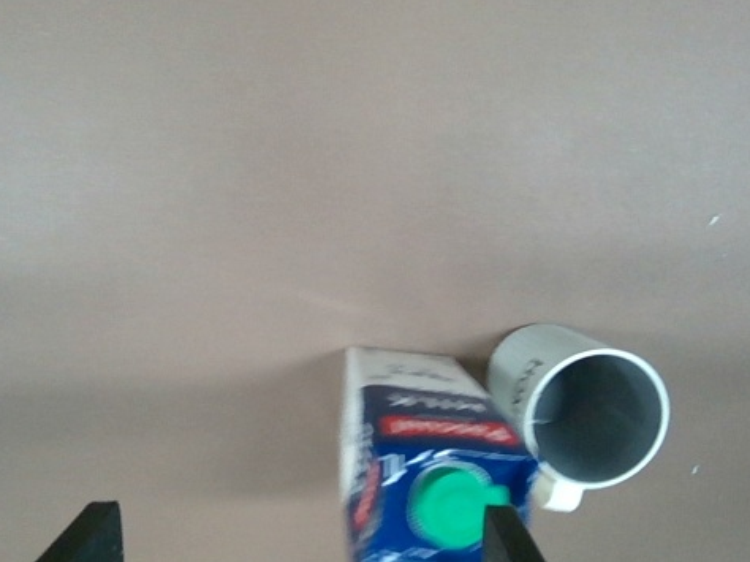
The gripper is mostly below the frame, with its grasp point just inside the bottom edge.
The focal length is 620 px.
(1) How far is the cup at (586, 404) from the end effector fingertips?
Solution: roughly 317 millimetres
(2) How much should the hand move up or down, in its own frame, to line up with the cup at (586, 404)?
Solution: down by 27 millimetres
